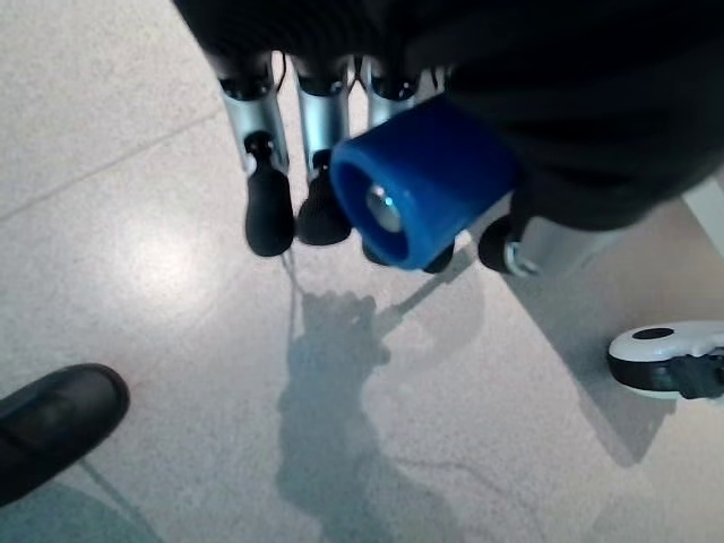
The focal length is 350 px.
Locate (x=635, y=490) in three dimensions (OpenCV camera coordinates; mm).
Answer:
(348, 261, 463)

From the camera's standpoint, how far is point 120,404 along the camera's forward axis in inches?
12.63

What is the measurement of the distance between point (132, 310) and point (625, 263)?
24.66 inches

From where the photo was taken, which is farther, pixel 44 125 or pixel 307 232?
pixel 44 125

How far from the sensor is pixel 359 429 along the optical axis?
0.38 meters

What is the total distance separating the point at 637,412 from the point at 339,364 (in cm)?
41.6

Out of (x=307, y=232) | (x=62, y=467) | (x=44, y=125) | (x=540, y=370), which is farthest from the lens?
(x=540, y=370)

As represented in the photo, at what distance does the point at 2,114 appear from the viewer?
1.111 feet

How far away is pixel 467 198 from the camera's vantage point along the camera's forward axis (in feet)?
0.27

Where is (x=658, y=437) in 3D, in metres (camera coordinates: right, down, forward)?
(0.397, 0.201, 0.486)

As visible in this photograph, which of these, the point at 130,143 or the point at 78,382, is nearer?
the point at 78,382

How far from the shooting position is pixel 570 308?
48.1cm

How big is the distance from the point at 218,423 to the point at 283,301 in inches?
5.28

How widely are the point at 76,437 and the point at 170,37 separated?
16.48 inches

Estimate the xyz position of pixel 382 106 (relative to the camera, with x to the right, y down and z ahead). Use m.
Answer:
(0.004, -0.056, 0.109)

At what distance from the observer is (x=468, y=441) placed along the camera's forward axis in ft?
1.35

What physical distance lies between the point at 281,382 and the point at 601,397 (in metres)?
0.41

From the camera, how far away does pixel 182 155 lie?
1.245ft

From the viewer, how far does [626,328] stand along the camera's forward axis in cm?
49.7

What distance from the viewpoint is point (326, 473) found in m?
0.36

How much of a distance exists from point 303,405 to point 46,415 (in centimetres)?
21.2

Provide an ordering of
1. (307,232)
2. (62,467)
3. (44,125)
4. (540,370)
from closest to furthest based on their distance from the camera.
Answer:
1. (307,232)
2. (62,467)
3. (44,125)
4. (540,370)

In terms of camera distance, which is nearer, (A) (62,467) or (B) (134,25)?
(A) (62,467)
